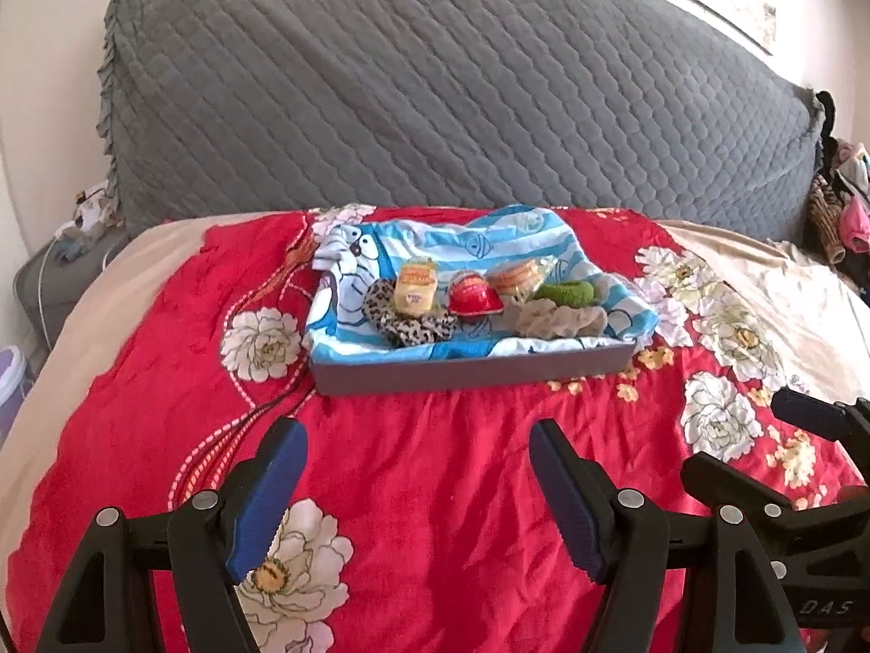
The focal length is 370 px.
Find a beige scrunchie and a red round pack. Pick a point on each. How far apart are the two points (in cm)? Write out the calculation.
Beige scrunchie: at (561, 319), depth ≈ 31.0 cm
Red round pack: at (474, 298), depth ≈ 36.2 cm
Difference across the image ≈ 7.3 cm
Depth difference = 36.2 − 31.0 = 5.2 cm
Straight-line distance = √(difference across the image² + depth difference²) = √(7.3² + 5.2²) = 9.0 cm
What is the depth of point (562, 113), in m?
0.607
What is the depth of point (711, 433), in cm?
25.5
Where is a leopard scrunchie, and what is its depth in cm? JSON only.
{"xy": [413, 328], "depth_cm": 32.9}
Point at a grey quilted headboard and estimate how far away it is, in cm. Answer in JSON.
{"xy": [458, 93], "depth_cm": 57.7}
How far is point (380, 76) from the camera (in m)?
0.547
